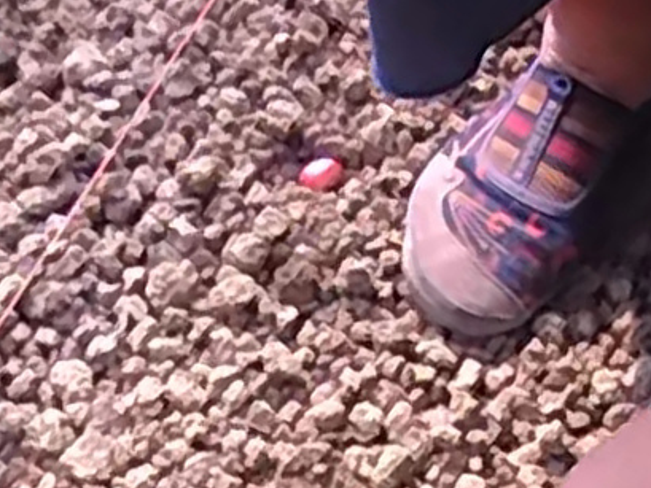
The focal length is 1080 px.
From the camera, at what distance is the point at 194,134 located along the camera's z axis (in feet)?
1.915

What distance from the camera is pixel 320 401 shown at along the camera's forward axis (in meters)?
0.497

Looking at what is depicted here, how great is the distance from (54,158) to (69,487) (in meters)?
0.176

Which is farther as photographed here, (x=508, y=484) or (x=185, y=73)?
(x=185, y=73)

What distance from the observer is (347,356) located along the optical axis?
0.515 m

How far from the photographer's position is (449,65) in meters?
0.414

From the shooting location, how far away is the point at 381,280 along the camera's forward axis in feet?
1.770

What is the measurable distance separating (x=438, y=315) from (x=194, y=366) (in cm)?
11.8

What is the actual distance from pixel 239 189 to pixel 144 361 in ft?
0.348

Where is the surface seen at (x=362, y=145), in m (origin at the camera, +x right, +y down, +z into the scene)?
(0.020, -0.054, 0.595)

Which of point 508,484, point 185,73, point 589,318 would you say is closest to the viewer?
point 508,484

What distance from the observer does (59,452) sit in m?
0.478

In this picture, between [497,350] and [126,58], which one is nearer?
[497,350]

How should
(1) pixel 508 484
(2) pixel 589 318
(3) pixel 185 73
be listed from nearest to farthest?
1. (1) pixel 508 484
2. (2) pixel 589 318
3. (3) pixel 185 73

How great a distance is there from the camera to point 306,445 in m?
0.480

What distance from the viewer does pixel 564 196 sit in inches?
20.81

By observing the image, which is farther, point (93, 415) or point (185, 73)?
point (185, 73)

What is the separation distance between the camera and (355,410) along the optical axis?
497 millimetres

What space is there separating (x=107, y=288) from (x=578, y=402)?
23.3cm

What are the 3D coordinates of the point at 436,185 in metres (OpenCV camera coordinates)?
(0.057, -0.030, 0.556)

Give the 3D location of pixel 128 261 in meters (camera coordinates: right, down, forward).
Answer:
(-0.098, 0.009, 0.537)

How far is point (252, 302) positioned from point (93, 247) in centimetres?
8.6

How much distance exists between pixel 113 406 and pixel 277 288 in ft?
0.318
